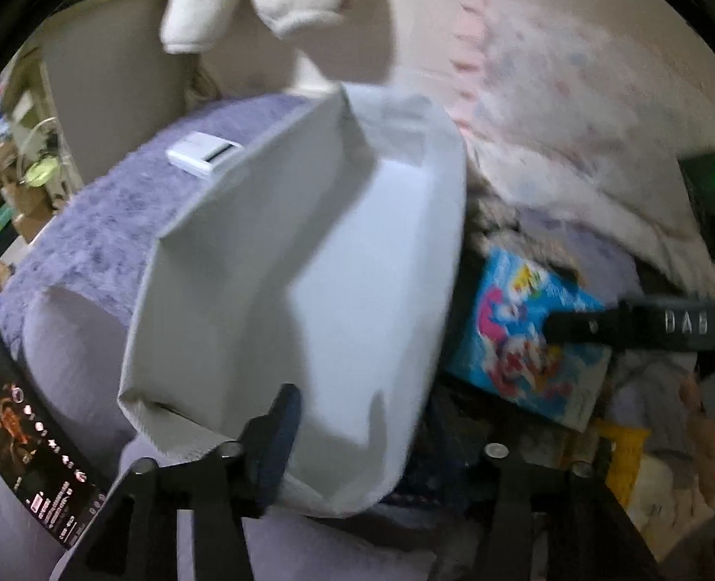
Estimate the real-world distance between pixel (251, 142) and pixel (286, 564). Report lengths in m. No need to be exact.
0.47 metres.
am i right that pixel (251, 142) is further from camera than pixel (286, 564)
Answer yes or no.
Yes.
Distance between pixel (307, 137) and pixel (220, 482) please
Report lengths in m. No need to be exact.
0.27 metres.
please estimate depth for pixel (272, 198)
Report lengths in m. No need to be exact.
0.23 metres.
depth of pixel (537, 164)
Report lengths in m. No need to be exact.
0.32 metres.
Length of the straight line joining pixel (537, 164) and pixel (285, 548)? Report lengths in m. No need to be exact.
0.45 metres.
